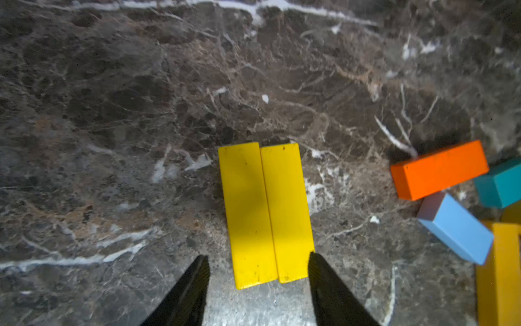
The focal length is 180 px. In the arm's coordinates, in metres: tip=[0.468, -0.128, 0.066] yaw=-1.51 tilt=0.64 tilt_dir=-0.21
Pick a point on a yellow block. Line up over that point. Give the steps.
Yellow block: at (239, 157)
Where the gripper would land: (247, 243)
Gap right in the picture ≈ -0.006 m
Gap up in the picture ≈ 0.054 m
Picture right, in the arm's axes = (cos(yaw), sin(yaw)) = (cos(-1.51), sin(-1.51)) = (0.061, -0.998)
Picture up, in the arm's axes = (-sin(yaw), cos(yaw)) = (0.998, 0.061)
Move = gap right × picture right + gap up × picture up = -0.006 × (0.061, -0.998) + 0.054 × (0.998, 0.061) = (0.054, 0.009) m
Target = tip + move = (0.468, -0.128) + (0.054, 0.009) = (0.522, -0.119) m
Length of the move = √(0.054² + 0.009²) = 0.055 m
Already lined up (within 0.02 m)? 0.055 ≥ 0.02, so no
